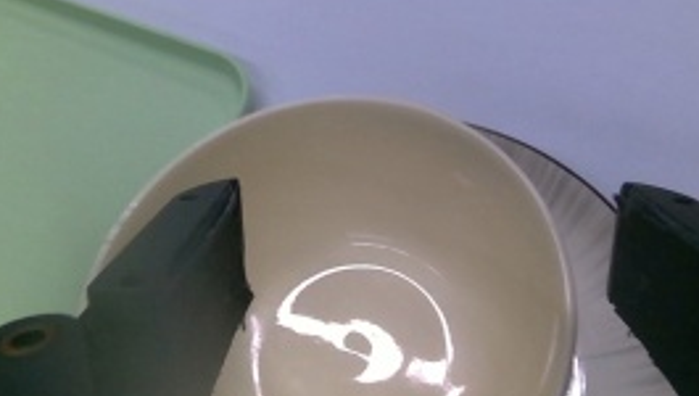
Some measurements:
Quick one: depth of pixel (607, 368)?
Roughly 178 mm
How far off is pixel (671, 352) from whoever took this picture?
Roughly 83 mm
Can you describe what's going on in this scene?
A gripper with two dark jaws is positioned over a glossy beige bowl, with one jaw inside the bowl and the other outside its right edge. Part of a ribbed, dark-rimmed item shows behind the bowl on the right, and a light green tray is on the left. Everything rests on a pale bluish surface.
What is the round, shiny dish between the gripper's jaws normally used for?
Holding food
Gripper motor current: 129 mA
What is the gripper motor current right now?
129 mA
What's the z-distance of the cream bowl at (412, 223) from the camera?
Roughly 179 mm
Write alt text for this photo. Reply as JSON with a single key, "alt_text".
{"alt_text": "Wrist-camera view of two dark gripper jaws around the side of a glossy beige bowl, with a green tray nearby on a pale surface."}
